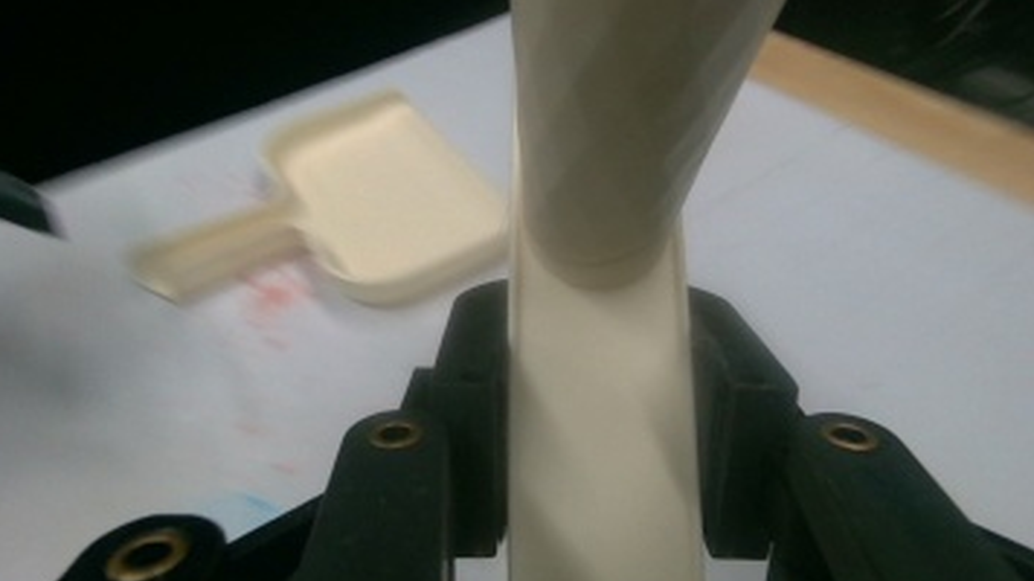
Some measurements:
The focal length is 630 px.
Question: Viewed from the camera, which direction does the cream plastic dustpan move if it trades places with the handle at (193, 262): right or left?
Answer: left

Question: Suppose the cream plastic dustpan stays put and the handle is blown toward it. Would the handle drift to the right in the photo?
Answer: yes

